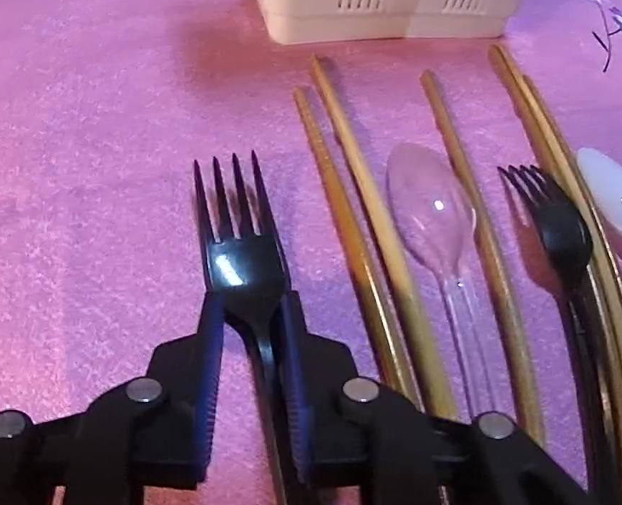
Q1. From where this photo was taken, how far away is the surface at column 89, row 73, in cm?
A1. 16.6 centimeters

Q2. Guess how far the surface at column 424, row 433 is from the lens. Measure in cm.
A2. 7.4 centimeters

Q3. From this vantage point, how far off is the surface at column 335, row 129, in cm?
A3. 16.4 centimeters

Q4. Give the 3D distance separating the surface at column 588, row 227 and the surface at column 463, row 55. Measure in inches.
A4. 4.1 inches

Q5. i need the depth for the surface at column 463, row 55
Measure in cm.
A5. 19.5 centimeters

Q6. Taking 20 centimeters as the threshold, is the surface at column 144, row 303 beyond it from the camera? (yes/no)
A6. No

